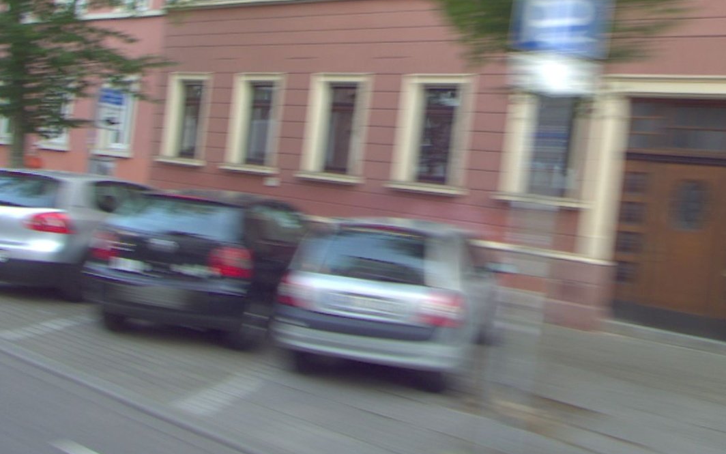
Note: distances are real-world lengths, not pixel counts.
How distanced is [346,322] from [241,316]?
134cm

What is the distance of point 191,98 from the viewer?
16.1m

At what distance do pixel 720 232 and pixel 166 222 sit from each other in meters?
7.27

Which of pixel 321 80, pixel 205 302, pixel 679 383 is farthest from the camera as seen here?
pixel 321 80

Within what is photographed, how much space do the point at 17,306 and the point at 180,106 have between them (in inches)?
343

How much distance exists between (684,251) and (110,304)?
7.46 metres

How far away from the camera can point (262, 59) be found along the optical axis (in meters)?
14.2

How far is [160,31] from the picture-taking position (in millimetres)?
16245

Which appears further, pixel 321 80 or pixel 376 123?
pixel 321 80

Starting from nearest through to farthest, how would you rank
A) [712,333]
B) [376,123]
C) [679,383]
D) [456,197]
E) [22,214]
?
[679,383] < [22,214] < [712,333] < [456,197] < [376,123]

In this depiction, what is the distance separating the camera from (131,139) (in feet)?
54.6

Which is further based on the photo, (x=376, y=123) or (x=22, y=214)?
(x=376, y=123)

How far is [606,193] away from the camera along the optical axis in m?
9.76

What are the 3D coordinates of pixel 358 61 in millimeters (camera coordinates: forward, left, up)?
(12663, 59, 2976)

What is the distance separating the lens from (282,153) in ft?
45.0

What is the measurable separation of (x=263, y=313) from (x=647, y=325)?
5806mm

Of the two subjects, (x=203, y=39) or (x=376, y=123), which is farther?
(x=203, y=39)

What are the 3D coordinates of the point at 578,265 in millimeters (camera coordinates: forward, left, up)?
(9857, -3257, -568)

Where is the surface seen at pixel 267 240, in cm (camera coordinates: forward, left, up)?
(743, 101, -14)

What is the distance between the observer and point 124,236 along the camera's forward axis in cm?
654

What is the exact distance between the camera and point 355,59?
1273 centimetres

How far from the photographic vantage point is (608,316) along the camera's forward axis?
9.83 metres

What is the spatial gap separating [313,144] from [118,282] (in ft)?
23.7
